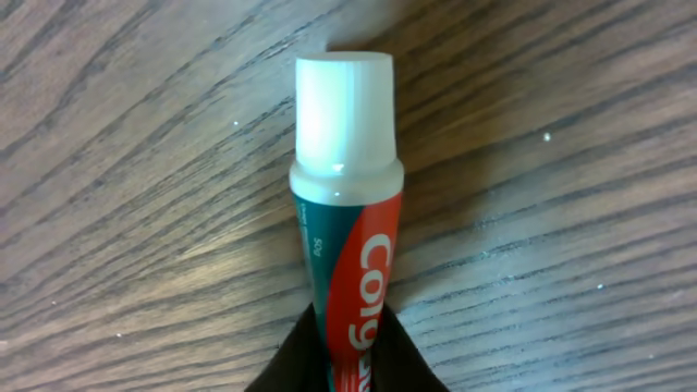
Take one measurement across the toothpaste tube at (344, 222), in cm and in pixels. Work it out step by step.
Actual span ≈ 1.8 cm
Edge pixels: (300, 222), (396, 222)
Apparent span = 396 − 300 = 96 px
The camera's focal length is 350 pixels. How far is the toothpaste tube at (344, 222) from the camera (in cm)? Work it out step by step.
Depth = focal length × actual span ÷ apparent span = 350 × 1.8 ÷ 96 = 6.6 cm
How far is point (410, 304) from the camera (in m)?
0.097
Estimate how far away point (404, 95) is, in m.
0.074
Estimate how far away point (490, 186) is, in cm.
8.0
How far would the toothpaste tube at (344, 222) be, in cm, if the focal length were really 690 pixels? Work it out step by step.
Depth = focal length × actual span ÷ apparent span = 690 × 1.8 ÷ 96 = 12.9 cm
